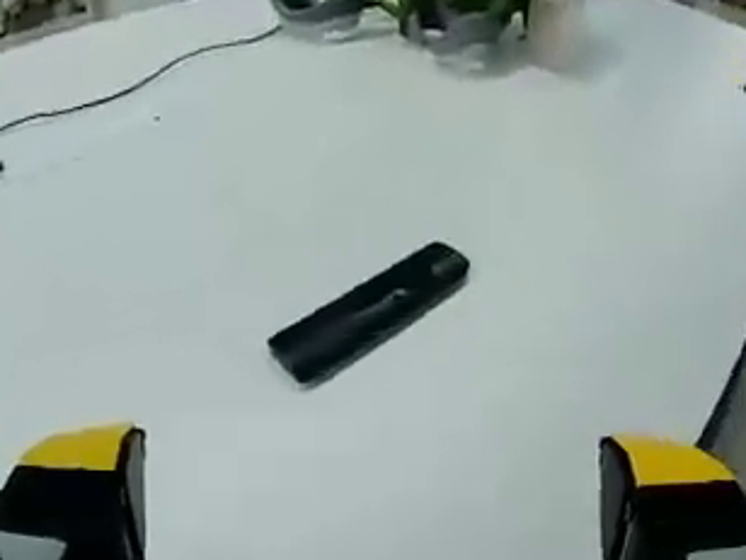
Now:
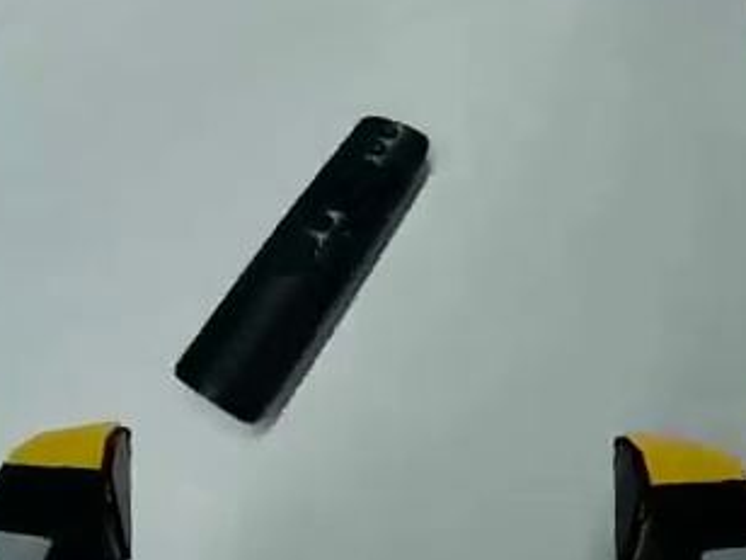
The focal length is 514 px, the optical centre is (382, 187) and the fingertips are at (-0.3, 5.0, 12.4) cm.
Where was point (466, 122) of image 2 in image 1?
[509, 255]
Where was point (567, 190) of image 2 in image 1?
[558, 315]
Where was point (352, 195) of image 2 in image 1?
[410, 281]
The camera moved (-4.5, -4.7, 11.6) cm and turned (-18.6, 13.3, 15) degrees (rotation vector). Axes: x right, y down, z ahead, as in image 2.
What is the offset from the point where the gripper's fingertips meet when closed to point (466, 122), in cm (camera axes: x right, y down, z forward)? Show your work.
Match in image 1: (509, 255)
Lens distortion: small
Corrected for the turn = (509, 255) rotated by (18.6, -13.3, -15) degrees = (380, 69)
Disparity in x = 380 - 466 = -86 px
Pixels from centre = 380 - 382 = -2 px
Depth = (focal length * move right - pixels from centre * move ahead) / disparity = (514 * (-4.5) - (-2) * 11.6) / (-86) = (-2313 - (-23.2)) / (-86) = -2289.8 / (-86) = 26.6 cm
Right of the camera = (x - centre x) * depth / focal length = (466 - 382) * 26.6 / 514 = 4.3 cm
Down from the camera = (y - centre y) * depth / focal length = (122 - 187) * 26.6 / 514 = -3.4 cm
From the fingertips = (right, down, depth) - fingertips = (4.3, -3.4, 26.6) - (-0.3, 5.0, 12.4) = (4.6, -8.4, 14.2) cm
Is that point where the fingertips would close? no
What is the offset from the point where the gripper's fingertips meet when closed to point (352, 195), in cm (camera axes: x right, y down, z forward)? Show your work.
Match in image 1: (410, 281)
Lens distortion: small
Corrected for the turn = (410, 281) rotated by (18.6, -13.3, -15) degrees = (292, 119)
Disparity in y = 119 - 195 = -76 px
Pixels from centre = 119 - 187 = -68 px
Depth = (focal length * move down - pixels from centre * move ahead) / disparity = (514 * (-4.7) - (-68) * 11.6) / (-76) = (-2415.8 - (-788.8)) / (-76) = -1627 / (-76) = 21.4 cm
Right of the camera = (x - centre x) * depth / focal length = (352 - 382) * 21.4 / 514 = -1.2 cm
Down from the camera = (y - centre y) * depth / focal length = (195 - 187) * 21.4 / 514 = 0.3 cm
From the fingertips = (right, down, depth) - fingertips = (-1.2, 0.3, 21.4) - (-0.3, 5.0, 12.4) = (-0.9, -4.7, 9.0) cm
Is that point where the fingertips would close? no
